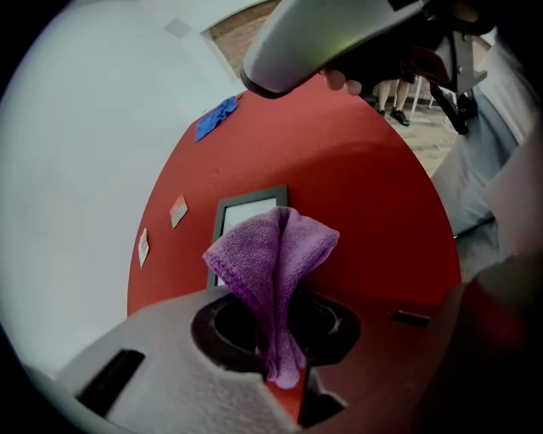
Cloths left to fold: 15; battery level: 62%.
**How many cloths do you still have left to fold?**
I have 15 cloths left to fold.

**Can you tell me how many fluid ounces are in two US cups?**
Two US cups hold 16 US fluid ounces.

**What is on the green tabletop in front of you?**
The tabletop is red, not green.

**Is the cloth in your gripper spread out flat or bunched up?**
Bunched up.

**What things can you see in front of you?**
I can see a purple cloth, a blue cloth, a dark-framed rectangle and two small cards on a red table, with another gripper-like device above and people's legs in the background.

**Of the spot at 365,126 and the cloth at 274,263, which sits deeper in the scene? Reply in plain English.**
The spot at 365,126 sits farther back.

